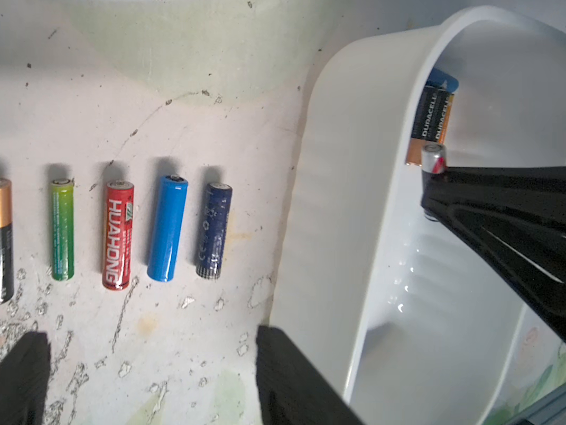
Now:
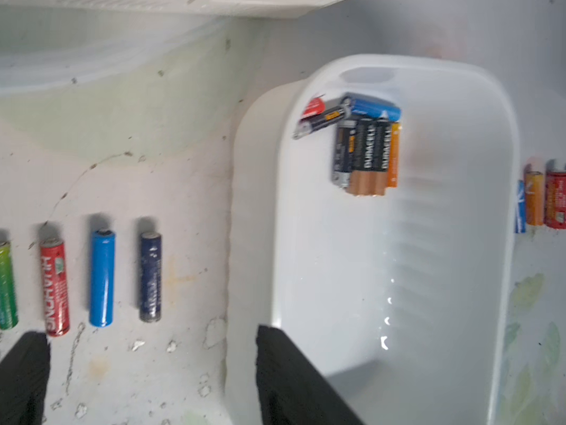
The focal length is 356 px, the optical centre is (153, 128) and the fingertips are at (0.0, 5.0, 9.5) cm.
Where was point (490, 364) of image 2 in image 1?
[509, 339]
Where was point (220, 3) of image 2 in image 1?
out of view
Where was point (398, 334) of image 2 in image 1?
[414, 300]
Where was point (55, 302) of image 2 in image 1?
[120, 252]
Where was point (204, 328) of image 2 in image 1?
[251, 287]
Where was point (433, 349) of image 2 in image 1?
[450, 317]
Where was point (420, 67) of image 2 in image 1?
[532, 31]
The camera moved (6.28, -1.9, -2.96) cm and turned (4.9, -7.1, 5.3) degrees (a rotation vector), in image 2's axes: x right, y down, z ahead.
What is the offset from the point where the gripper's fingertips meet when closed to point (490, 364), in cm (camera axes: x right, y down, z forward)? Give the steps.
In image 1: (509, 339)
Lens distortion: small
Without the rotation = (509, 339) rotated by (-4.9, 7.1, -5.3) degrees = (662, 377)
Disparity in x = 662 - 490 = 172 px
Pixels from centre = 662 - 153 = 509 px
Depth = (focal length * move right - pixels from centre * move ahead) / disparity = (356 * 6.28 - 509 * (-2.96)) / 172 = (2235.68 - (-1506.64)) / 172 = 3742.32 / 172 = 21.8 cm
Right of the camera ~ 20.9 cm
Down from the camera ~ 13.5 cm
From the fingertips = (right, down, depth) - fingertips = (20.9, 13.5, 21.8) - (0.0, 5.0, 9.5) = (20.9, 8.5, 12.3) cm
Between the fingers? no
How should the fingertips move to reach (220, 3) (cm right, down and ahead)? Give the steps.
In image 1: out of view, so can't triangulate
Depth ~ 19.1 cm
Right of the camera ~ 3.6 cm
Down from the camera ~ -6.3 cm
From the fingertips = (right, down, depth) - fingertips = (3.6, -6.3, 19.1) - (0.0, 5.0, 9.5) = (3.6, -11.3, 9.6) cm
Between the fingers? no
